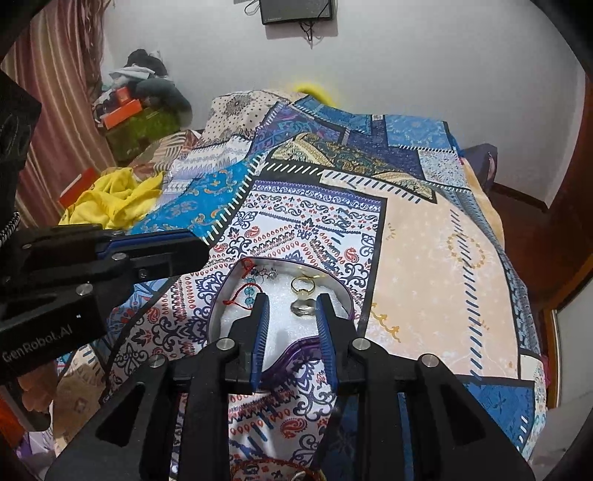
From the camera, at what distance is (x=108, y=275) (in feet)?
0.22

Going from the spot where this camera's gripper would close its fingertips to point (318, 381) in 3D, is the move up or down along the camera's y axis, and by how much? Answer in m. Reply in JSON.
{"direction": "down", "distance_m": 0.058}

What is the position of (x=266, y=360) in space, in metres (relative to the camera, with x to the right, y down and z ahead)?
(-0.014, 0.070, 0.126)

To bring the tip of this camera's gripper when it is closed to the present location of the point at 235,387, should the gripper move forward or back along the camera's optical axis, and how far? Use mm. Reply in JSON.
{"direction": "back", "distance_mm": 65}

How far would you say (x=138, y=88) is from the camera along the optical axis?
3.306 feet

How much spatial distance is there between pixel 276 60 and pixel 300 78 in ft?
0.62

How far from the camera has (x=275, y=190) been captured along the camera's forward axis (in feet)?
0.93

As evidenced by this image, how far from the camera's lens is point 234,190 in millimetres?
299

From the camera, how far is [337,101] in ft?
3.84

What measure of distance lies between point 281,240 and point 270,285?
0.07m

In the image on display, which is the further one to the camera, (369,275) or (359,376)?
(369,275)

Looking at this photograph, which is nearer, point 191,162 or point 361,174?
point 361,174

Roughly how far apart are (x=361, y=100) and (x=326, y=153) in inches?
45.76

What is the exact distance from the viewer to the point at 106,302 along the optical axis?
6.3 cm

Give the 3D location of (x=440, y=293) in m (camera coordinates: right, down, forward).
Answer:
(0.136, 0.044, 0.171)

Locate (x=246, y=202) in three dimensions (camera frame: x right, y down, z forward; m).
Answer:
(-0.054, -0.053, 0.283)

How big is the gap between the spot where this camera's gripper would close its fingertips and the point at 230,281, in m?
0.07

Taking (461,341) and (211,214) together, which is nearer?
(461,341)

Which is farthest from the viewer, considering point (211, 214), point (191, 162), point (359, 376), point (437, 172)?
point (191, 162)

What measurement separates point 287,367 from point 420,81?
57.84 inches

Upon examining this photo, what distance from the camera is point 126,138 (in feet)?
3.83

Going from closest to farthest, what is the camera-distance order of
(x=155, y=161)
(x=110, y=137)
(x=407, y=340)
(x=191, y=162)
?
1. (x=407, y=340)
2. (x=191, y=162)
3. (x=155, y=161)
4. (x=110, y=137)

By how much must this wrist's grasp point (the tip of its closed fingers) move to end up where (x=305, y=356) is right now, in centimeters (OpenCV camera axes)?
(1.0, 3.8, 1.1)

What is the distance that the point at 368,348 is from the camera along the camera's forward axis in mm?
74

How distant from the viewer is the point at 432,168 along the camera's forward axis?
1.523 feet

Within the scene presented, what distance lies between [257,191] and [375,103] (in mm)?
1259

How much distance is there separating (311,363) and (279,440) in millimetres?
61
